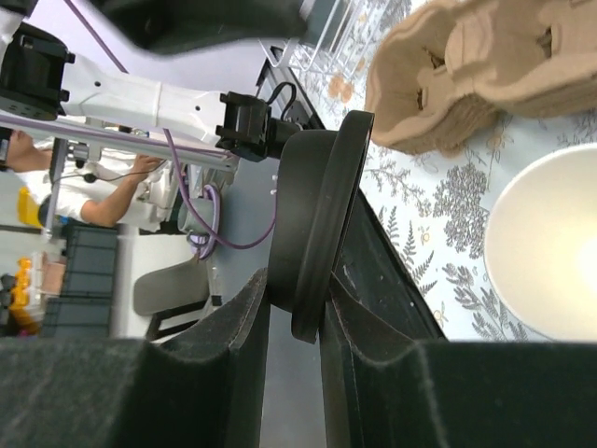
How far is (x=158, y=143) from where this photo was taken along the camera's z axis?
832 millimetres

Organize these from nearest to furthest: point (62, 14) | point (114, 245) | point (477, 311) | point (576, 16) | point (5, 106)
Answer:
point (576, 16) < point (477, 311) < point (5, 106) < point (62, 14) < point (114, 245)

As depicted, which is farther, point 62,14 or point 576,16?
point 62,14

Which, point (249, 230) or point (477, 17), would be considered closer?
point (477, 17)

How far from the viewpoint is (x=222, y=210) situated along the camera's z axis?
0.967 meters

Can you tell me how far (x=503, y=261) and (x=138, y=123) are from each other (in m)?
0.453

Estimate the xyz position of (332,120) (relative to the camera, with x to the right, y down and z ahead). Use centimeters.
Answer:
(4.9, -15.6, 53.2)

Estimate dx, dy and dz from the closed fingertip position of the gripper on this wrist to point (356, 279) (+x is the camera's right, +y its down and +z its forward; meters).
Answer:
(0.070, 0.042, 0.288)

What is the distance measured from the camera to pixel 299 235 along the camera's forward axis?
11.2cm

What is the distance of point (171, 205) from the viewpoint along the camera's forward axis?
4.955 ft

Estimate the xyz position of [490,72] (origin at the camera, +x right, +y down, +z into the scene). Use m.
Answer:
(0.124, -0.101, 0.235)

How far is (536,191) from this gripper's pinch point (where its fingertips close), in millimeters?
138

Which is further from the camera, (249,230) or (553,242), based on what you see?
(249,230)

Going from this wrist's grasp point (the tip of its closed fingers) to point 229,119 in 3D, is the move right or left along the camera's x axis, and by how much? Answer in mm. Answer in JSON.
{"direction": "left", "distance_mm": 95}

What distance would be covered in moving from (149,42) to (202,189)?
0.898m

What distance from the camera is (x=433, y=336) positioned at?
1.092ft

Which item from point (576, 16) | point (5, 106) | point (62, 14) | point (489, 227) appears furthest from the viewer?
point (62, 14)

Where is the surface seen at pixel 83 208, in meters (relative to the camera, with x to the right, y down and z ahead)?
(-0.888, -0.081, 1.499)

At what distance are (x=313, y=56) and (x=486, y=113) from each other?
0.362m

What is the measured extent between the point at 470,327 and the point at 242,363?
280mm

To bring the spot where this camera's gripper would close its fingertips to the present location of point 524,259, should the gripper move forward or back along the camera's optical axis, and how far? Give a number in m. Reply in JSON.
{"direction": "forward", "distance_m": 0.051}

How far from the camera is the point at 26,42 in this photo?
402mm

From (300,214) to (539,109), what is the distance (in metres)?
0.187

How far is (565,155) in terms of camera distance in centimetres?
16.8

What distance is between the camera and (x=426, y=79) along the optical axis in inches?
12.79

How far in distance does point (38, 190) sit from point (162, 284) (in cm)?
116.9

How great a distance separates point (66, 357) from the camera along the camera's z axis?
0.109ft
